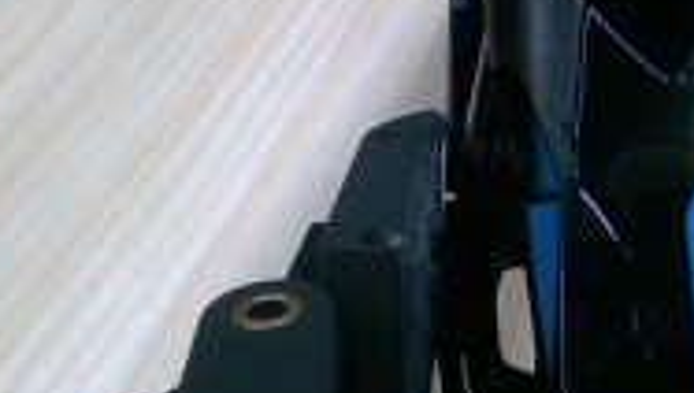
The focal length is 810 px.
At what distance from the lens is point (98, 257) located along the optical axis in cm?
19.6

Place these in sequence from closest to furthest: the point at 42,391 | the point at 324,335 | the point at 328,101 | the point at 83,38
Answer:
the point at 324,335
the point at 42,391
the point at 328,101
the point at 83,38

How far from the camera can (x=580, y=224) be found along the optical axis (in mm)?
72

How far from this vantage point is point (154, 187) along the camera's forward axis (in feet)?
0.667

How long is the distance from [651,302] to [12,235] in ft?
0.550

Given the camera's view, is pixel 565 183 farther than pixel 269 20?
No

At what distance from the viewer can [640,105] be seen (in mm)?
70

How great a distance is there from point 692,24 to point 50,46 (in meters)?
0.197

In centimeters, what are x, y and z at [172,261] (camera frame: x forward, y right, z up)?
(19.3, -3.7, -1.4)

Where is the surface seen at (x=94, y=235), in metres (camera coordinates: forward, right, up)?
(0.199, -0.056, -0.008)

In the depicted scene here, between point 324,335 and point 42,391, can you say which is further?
point 42,391

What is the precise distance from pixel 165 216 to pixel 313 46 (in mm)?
58

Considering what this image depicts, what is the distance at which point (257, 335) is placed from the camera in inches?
2.71

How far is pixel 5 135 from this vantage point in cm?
21.7

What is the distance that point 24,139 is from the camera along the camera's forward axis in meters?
0.216

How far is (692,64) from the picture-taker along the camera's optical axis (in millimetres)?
68

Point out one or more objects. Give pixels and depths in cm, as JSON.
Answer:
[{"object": "black toy car", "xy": [629, 164], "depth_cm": 7.0}]
